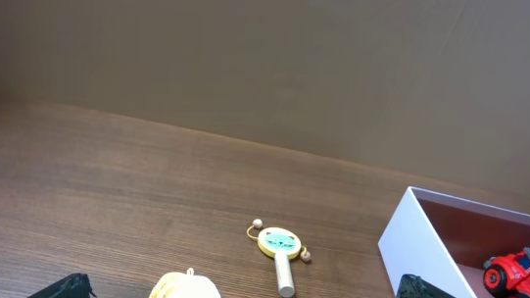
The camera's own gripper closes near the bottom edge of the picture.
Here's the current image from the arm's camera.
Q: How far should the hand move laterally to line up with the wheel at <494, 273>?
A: Right 287 millimeters
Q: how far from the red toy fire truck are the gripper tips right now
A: 385 millimeters
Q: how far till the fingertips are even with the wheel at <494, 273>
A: 209 millimeters
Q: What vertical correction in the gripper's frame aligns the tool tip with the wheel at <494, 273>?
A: Down 188 millimeters
